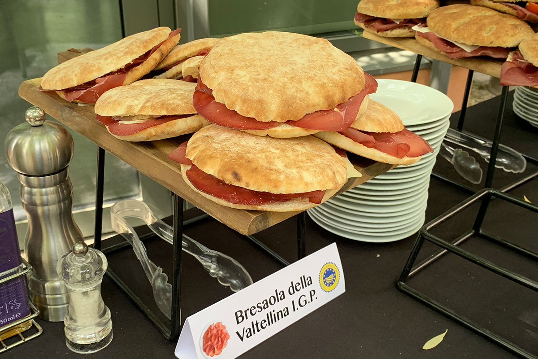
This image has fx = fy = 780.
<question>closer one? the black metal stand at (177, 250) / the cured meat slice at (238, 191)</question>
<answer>the cured meat slice</answer>
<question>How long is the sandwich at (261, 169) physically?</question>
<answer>16.0 cm</answer>
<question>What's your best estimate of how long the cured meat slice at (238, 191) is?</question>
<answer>12.9 cm</answer>
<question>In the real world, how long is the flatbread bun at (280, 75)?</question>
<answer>14.3 cm</answer>
